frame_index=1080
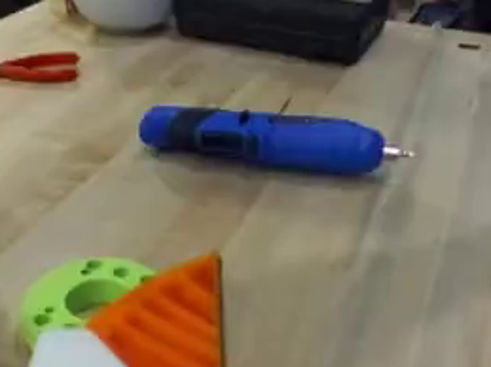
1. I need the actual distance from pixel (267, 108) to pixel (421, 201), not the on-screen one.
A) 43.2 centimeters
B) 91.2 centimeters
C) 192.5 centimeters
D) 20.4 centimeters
D)
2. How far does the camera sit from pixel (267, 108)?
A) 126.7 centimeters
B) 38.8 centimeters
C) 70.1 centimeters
C)
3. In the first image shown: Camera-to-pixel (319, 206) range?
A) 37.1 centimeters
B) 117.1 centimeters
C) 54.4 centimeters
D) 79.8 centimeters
C)
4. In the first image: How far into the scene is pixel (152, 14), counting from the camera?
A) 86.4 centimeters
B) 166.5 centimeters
A)
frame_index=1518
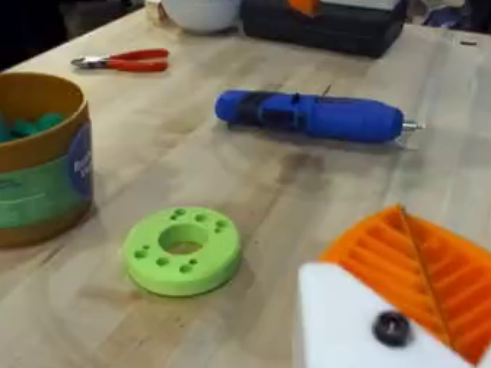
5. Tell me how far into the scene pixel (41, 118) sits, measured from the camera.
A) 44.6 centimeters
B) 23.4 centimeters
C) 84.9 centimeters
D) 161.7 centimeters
A)
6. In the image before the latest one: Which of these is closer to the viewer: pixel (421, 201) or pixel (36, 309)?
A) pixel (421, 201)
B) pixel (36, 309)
B)
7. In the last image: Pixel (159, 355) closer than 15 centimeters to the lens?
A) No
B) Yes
A)
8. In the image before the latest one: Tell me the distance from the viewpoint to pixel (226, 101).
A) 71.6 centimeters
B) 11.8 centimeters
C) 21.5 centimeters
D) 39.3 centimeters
A)
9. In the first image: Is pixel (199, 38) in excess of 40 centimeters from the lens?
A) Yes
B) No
A)
